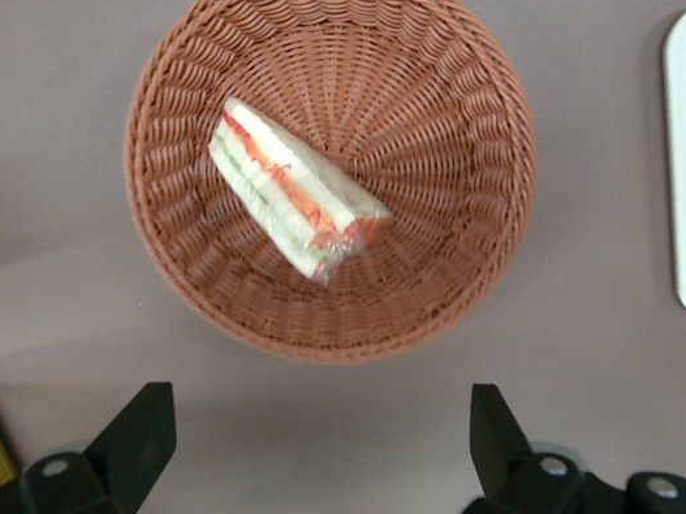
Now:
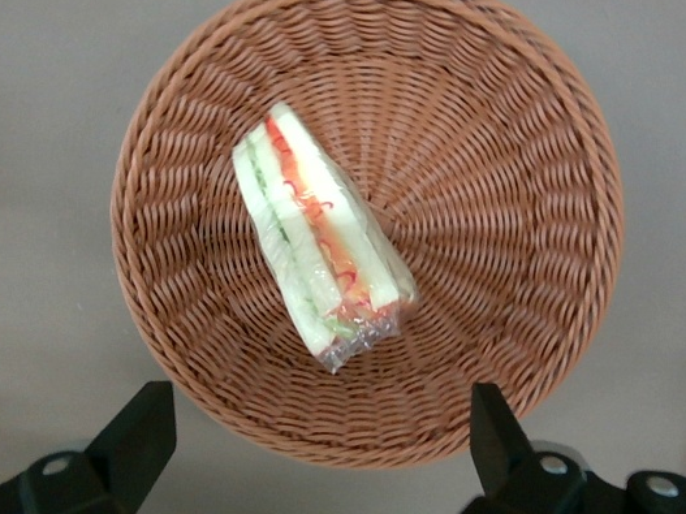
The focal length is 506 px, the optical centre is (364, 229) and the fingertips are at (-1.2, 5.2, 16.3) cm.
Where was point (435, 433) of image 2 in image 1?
[435, 312]
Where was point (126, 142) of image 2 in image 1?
[126, 169]
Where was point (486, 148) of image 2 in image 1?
[404, 76]
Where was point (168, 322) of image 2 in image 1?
[208, 293]
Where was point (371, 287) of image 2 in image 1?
[333, 217]
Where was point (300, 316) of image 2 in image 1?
[291, 255]
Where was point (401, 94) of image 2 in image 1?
[322, 56]
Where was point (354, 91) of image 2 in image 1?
[285, 67]
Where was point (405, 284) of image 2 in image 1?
[366, 206]
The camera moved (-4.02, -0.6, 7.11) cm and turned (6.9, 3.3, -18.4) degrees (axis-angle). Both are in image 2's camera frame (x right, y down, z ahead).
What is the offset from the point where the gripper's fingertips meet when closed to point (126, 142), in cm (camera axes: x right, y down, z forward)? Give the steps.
In image 1: (126, 169)
Lens distortion: small
Without the rotation = (126, 169) rotated by (-6.9, -3.3, 18.4) degrees = (116, 151)
Disparity in x = 116 - 126 = -10 px
Pixels from centre = 116 - 364 = -248 px
Depth = (focal length × move right - pixels from centre × move ahead) / disparity = (506 × (-4.02) - (-248) × 7.11) / (-10) = (-2034.12 - (-1763.28)) / (-10) = -270.84 / (-10) = 27.1 cm
Right of the camera = (x - centre x) × depth / focal length = (126 - 364) × 27.1 / 506 = -12.7 cm
Down from the camera = (y - centre y) × depth / focal length = (142 - 229) × 27.1 / 506 = -4.7 cm
Offset = (right, down, depth) - fingertips = (-12.7, -4.7, 27.1) - (-1.2, 5.2, 16.3) = (-11.5, -9.9, 10.8) cm
If I closed now, would that point be between the fingertips? no
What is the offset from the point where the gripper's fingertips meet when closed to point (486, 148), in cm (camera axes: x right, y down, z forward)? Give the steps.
In image 1: (404, 76)
Lens distortion: small
Without the rotation = (404, 76) rotated by (-6.9, -3.3, 18.4) degrees = (410, 155)
Disparity in x = 410 - 486 = -76 px
Pixels from centre = 410 - 364 = 46 px
Depth = (focal length × move right - pixels from centre × move ahead) / disparity = (506 × (-4.02) - 46 × 7.11) / (-76) = (-2034.12 - 327.06) / (-76) = -2361.18 / (-76) = 31.1 cm
Right of the camera = (x - centre x) × depth / focal length = (486 - 364) × 31.1 / 506 = 7.5 cm
Down from the camera = (y - centre y) × depth / focal length = (148 - 229) × 31.1 / 506 = -5.0 cm
Offset = (right, down, depth) - fingertips = (7.5, -5.0, 31.1) - (-1.2, 5.2, 16.3) = (8.7, -10.2, 14.8) cm
If I closed now, would that point be between the fingertips? no
